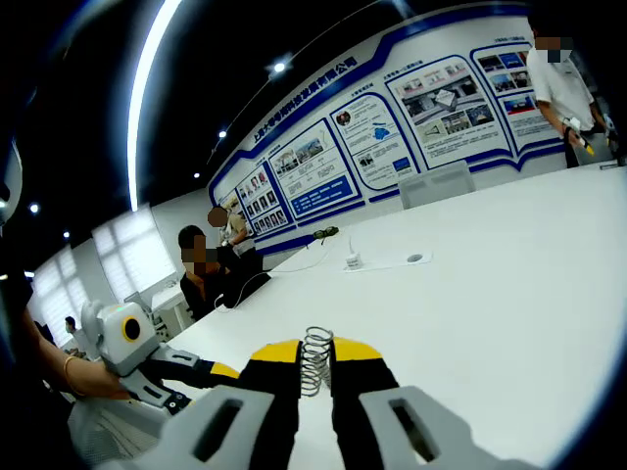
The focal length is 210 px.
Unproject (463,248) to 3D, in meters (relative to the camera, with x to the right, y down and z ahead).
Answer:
(0.339, 0.014, 0.389)

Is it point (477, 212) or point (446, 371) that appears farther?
point (477, 212)

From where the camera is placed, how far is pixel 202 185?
14.574ft

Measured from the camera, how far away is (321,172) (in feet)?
8.311

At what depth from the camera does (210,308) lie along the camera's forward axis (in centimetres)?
89.3

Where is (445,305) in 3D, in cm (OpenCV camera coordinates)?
(20.1, 10.0, 26.6)

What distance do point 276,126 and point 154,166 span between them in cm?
247.7

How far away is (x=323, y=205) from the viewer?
2751 mm

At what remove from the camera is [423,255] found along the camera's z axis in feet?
1.509

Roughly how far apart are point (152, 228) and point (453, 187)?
16.419 ft

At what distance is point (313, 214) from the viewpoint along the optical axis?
9.611 feet

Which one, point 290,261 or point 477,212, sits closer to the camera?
point 477,212

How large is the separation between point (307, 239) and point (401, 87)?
2.497m

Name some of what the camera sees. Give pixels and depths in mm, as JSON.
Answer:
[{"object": "wall posters", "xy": [412, 107], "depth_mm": 1552}]

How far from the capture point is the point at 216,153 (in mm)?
3692

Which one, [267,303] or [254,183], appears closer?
[267,303]

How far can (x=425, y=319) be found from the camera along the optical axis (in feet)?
0.865

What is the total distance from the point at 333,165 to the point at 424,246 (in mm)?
2117
